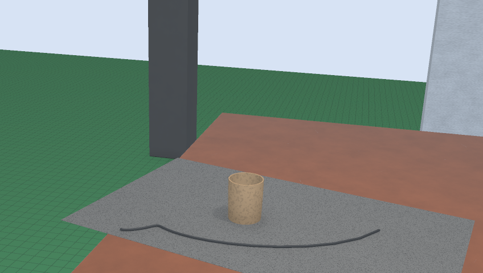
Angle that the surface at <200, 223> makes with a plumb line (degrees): 90 deg
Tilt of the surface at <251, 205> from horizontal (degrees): 88 deg
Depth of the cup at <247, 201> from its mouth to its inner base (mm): 58 millimeters
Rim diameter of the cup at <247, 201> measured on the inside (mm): 49 millimeters
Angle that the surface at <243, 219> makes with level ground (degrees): 87 deg
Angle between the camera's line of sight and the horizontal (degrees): 17 deg
